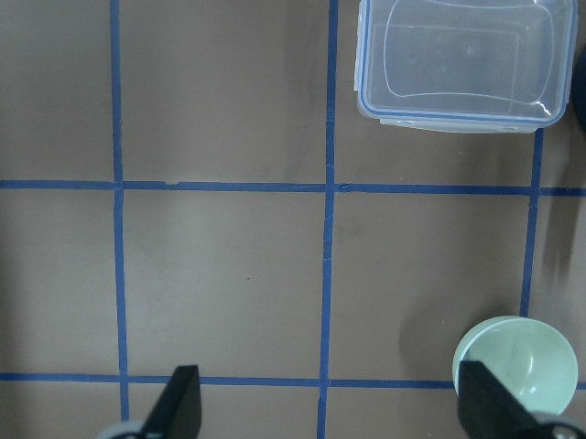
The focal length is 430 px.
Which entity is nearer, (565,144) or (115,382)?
(565,144)

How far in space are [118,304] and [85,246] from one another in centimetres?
7.8

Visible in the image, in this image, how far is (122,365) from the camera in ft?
1.684

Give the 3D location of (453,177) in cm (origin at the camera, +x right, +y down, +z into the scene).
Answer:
(18.0, -4.7, 48.4)

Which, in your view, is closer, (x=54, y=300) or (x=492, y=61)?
(x=492, y=61)

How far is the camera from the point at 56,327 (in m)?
0.508

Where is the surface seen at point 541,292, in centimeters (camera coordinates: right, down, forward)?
(29.0, 8.6, 50.0)

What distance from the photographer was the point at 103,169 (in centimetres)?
48.4

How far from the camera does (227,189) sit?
487 mm

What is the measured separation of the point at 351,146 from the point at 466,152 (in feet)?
0.428

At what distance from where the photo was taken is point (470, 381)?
0.442 feet

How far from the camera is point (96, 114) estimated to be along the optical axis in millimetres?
478

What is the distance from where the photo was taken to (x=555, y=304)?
50.2 centimetres

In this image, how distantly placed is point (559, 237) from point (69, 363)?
0.600 meters

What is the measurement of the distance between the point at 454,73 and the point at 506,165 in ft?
0.469

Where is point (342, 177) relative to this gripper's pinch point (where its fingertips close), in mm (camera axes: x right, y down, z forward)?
(43, -105, 324)

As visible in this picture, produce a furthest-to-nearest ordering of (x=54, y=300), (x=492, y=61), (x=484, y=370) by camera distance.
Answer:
1. (x=54, y=300)
2. (x=492, y=61)
3. (x=484, y=370)

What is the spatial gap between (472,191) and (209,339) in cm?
35.2

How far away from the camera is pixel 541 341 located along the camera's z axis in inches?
18.72

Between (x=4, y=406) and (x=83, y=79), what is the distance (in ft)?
1.347

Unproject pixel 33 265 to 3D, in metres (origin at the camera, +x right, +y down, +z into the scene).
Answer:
(-0.307, 0.054, 0.498)

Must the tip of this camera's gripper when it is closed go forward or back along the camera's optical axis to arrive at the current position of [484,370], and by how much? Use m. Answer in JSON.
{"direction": "back", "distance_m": 0.025}

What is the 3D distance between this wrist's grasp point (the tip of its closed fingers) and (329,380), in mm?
381

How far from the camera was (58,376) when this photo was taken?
516 millimetres

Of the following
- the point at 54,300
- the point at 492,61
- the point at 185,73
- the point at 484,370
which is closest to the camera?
the point at 484,370

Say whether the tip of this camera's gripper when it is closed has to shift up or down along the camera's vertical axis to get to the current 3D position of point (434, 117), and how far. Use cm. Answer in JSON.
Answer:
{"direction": "up", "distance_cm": 15.4}

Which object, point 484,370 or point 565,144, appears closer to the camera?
point 484,370
